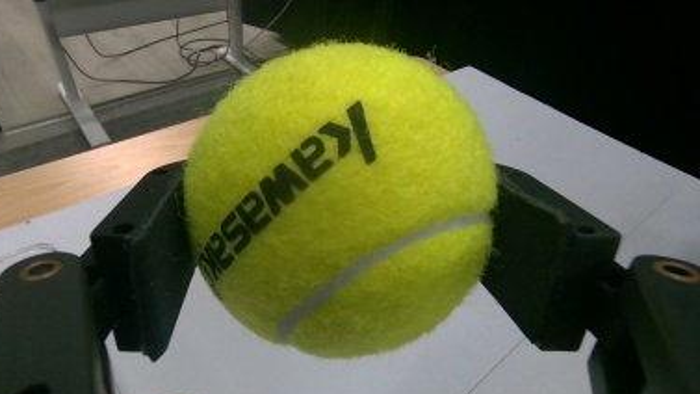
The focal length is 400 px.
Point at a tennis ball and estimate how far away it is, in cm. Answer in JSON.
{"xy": [340, 194], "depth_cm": 7.3}
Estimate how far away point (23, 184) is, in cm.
37.9
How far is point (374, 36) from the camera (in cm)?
155.0
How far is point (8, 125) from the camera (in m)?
1.551
